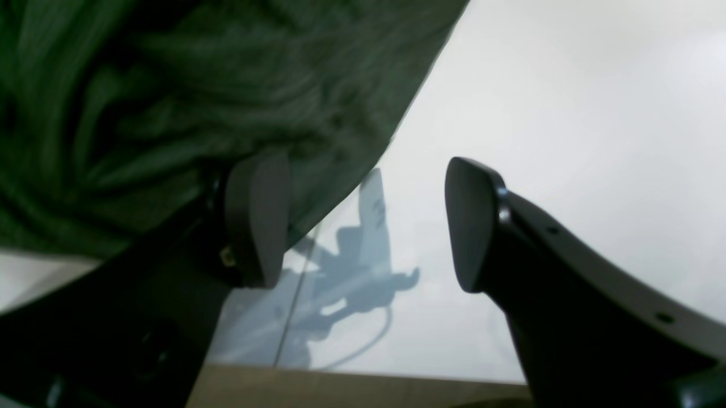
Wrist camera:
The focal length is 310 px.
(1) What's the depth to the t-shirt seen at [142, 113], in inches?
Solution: 5 inches
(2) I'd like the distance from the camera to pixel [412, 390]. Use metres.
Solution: 0.26 metres
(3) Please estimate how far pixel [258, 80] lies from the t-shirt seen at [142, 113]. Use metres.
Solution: 0.05 metres
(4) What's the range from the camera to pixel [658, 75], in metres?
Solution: 0.22 metres
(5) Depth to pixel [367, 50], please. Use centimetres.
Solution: 16 centimetres
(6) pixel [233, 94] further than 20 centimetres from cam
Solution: no
